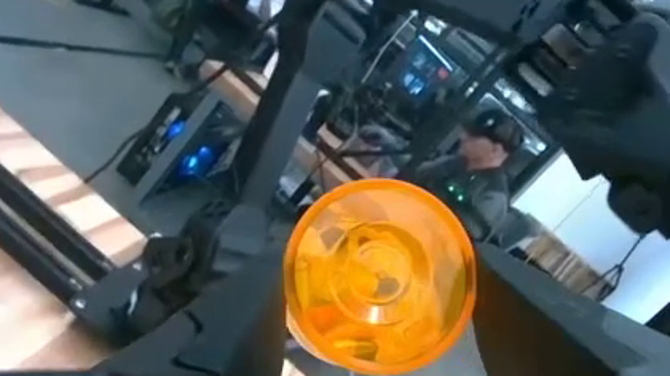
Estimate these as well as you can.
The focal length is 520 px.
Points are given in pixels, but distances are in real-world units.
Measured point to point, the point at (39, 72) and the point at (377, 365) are 317.9 centimeters apart.
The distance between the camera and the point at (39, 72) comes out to 276.6 centimeters.
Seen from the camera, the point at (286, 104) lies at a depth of 49.3 centimeters.
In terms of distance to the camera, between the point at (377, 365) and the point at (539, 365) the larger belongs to the point at (377, 365).
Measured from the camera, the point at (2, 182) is 57.8 centimeters away.
